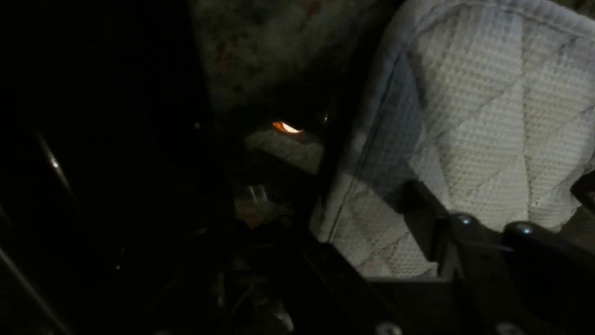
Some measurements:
Is it more than 6 cm from the camera to point 518,318?
a. No
b. Yes

b.

distance from camera to point 577,252?
a. 15.9 cm
b. 11.3 cm
c. 8.0 cm

b.

Could you work out the distance between point 381,256 and the grey pot holder at 479,121?
a. 8.3 cm
b. 18.5 cm
c. 12.4 cm

a.

